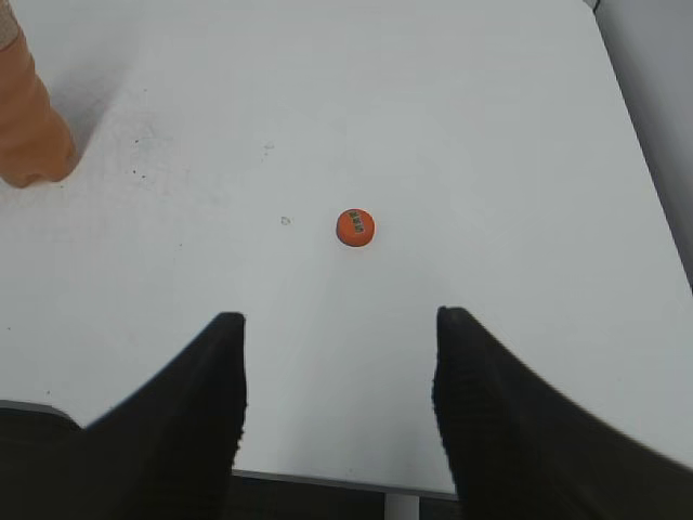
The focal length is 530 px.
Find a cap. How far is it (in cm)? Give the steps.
Pixel: (356, 226)
Edges: (336, 227), (375, 227)
Size in pixels = 375 - 336 = 39 px
True size ≈ 3.0 cm
Depth = focal length * true size / size in pixels = 530 * 3.0 / 39 = 40.8 cm
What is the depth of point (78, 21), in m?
0.543
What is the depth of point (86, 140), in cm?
44.8
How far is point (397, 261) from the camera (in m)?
0.400
